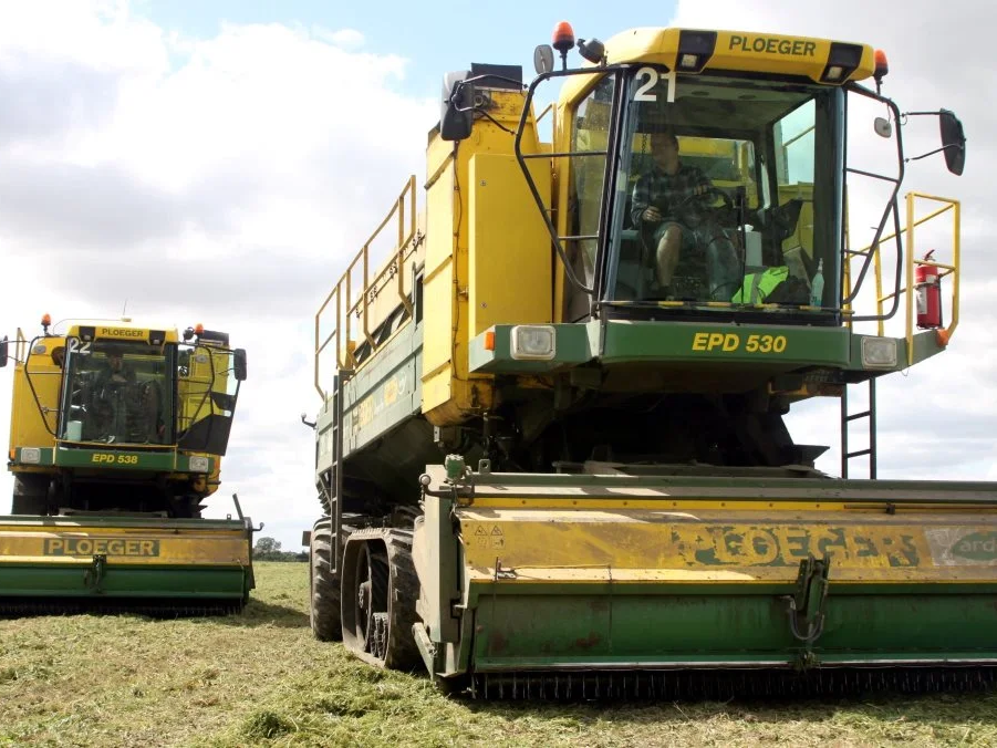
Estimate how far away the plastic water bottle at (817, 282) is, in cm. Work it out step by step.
Opposite edges: (819, 260), (815, 306)
Actual size ≈ 25.8 cm
Apparent size = √((819 - 815)² + (306 - 260)²) = 46 px
Focal length ≈ 1350 px
Distance = focal length · actual size / apparent size = 1350 · 25.8 / 46 = 757.2 cm
